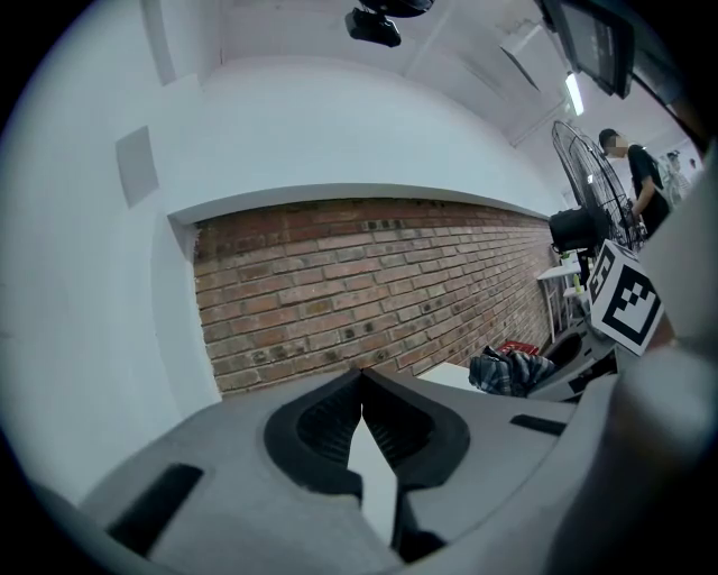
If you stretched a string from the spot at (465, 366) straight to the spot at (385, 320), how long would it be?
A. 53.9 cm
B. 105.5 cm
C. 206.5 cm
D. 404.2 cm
A
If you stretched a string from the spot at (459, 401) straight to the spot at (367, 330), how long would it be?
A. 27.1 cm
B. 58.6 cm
B
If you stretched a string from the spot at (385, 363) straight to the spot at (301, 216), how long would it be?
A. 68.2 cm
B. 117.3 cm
A
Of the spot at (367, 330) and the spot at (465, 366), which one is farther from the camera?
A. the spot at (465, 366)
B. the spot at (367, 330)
A
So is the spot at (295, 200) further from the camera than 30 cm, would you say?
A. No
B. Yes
B
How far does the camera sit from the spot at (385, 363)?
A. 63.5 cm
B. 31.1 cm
A
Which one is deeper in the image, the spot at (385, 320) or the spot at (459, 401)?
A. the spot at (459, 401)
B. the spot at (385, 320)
B
